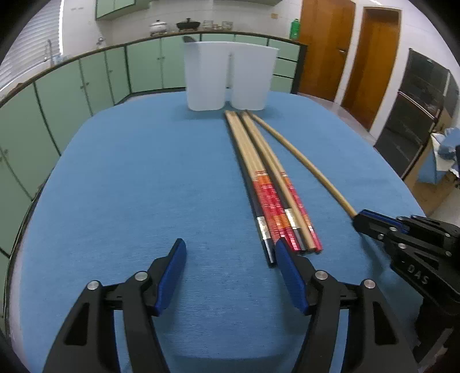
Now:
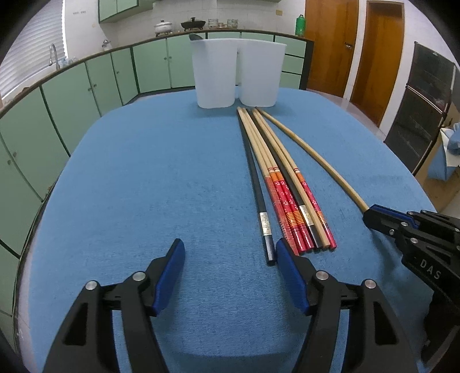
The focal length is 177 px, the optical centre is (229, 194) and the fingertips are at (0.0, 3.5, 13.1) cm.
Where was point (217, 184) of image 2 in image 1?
[206, 187]
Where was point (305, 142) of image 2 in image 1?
[293, 146]
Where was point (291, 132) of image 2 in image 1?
[280, 135]
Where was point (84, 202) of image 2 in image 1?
[75, 202]
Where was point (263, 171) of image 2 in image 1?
[251, 174]
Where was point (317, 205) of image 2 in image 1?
[303, 209]
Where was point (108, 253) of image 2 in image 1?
[96, 254]
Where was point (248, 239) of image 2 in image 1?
[234, 241]
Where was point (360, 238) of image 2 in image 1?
[347, 241]
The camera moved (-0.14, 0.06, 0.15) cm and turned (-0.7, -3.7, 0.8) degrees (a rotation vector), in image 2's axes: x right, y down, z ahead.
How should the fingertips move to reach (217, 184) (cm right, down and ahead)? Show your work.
Match in image 1: (206, 187)
Lens distortion: small
With the camera's turn undone = (206, 187) rotated by (0.7, 3.7, -0.8) degrees = (217, 185)
Shift in y = 185 - 184 = 1 px, too small to triangulate
Depth ~ 16.5 cm
Right of the camera = (x - centre x) * depth / focal length = (217 - 229) * 16.5 / 177 = -1.1 cm
Down from the camera = (y - centre y) * depth / focal length = (184 - 194) * 16.5 / 177 = -0.9 cm
Offset = (right, down, depth) - fingertips = (-1.1, -0.9, 16.5) - (0.0, 3.5, 13.1) = (-1.1, -4.4, 3.4) cm
Between the fingers? no
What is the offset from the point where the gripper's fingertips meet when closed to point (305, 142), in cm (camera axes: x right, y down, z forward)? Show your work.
Match in image 1: (293, 146)
Lens distortion: too large to triangulate
Depth ~ 20.6 cm
Right of the camera ~ 9.8 cm
Down from the camera ~ -6.7 cm
Offset = (right, down, depth) - fingertips = (9.8, -6.7, 20.6) - (0.0, 3.5, 13.1) = (9.8, -10.2, 7.5) cm
Between the fingers? no
